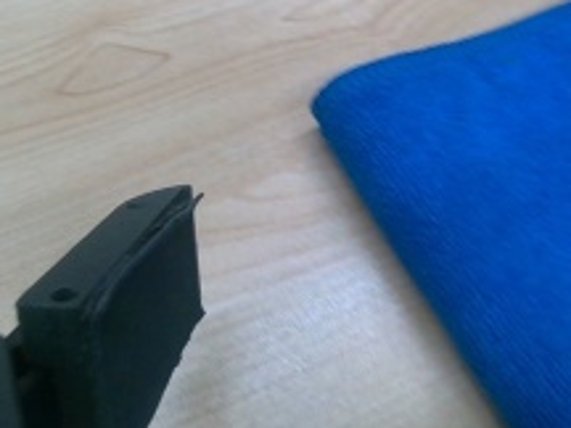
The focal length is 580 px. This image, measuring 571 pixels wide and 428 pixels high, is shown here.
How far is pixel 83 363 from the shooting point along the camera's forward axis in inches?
2.61

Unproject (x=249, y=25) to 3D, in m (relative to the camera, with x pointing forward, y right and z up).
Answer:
(0.176, -0.011, 0.058)

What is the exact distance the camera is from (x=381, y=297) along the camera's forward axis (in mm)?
142

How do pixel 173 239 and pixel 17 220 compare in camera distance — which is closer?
pixel 173 239

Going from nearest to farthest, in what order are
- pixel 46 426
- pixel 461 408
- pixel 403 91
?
1. pixel 46 426
2. pixel 461 408
3. pixel 403 91

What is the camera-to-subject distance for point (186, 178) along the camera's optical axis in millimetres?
154

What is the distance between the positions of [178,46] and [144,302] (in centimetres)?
11.4

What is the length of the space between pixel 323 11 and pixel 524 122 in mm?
72

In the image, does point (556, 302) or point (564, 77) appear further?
point (564, 77)

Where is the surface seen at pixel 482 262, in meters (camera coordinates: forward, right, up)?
(0.142, 0.050, -0.012)

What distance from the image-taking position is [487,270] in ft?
0.47

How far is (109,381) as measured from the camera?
2.70 inches

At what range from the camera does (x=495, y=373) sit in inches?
5.17

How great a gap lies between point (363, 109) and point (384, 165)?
0.02 metres

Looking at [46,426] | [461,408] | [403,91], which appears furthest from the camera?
[403,91]

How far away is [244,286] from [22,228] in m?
0.06

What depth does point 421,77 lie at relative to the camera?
0.527 feet

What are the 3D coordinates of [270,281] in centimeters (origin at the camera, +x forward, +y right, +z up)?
(14.3, -0.3, -1.6)

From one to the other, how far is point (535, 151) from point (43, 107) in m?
0.14

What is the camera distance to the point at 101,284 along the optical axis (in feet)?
0.23

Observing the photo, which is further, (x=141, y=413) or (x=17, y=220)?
(x=17, y=220)

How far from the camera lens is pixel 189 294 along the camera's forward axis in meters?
0.09

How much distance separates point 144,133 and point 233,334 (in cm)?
6.0
